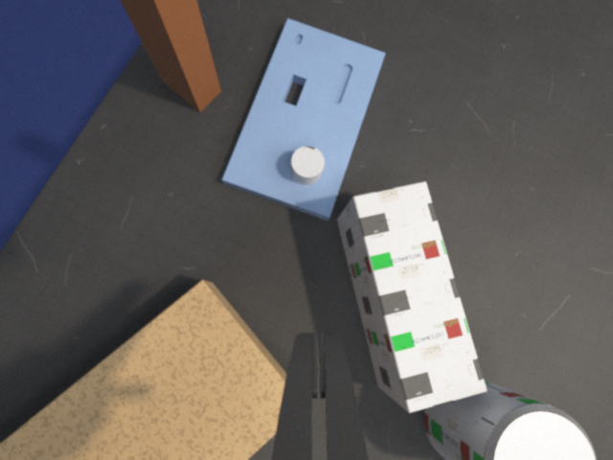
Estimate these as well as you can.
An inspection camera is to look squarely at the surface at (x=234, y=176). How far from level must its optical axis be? 89°
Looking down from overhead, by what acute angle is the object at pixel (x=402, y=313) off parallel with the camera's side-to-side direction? 77°
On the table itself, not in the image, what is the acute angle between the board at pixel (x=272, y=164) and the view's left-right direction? 71°
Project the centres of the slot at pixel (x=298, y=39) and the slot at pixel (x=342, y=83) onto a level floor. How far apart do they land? 2.5 inches
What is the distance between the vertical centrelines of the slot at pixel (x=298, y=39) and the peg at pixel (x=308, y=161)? 5.4 inches
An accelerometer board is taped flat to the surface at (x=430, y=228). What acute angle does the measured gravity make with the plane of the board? 90°
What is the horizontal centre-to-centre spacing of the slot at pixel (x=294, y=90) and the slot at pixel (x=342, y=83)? 1.9 inches
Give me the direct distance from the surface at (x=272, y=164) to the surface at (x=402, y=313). 7.1 inches
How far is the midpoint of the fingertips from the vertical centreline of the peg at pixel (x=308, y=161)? 5.3 inches
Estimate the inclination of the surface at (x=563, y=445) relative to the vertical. 90°
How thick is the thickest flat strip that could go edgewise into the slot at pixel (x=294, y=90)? 0.6 inches
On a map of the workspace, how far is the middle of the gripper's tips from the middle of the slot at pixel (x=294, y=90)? 8.5 inches
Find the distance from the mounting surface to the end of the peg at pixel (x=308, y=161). 0.9 inches
